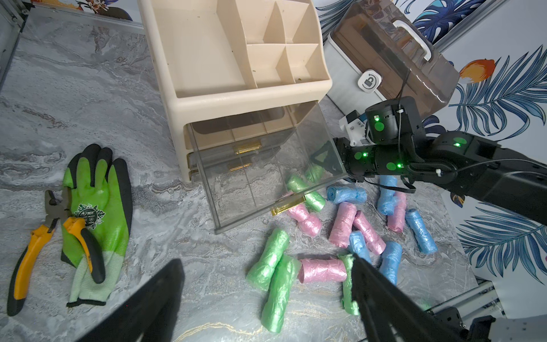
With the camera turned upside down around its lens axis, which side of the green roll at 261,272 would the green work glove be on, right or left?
right
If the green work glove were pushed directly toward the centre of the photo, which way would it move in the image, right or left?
right
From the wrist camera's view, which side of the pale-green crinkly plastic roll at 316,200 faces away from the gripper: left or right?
right
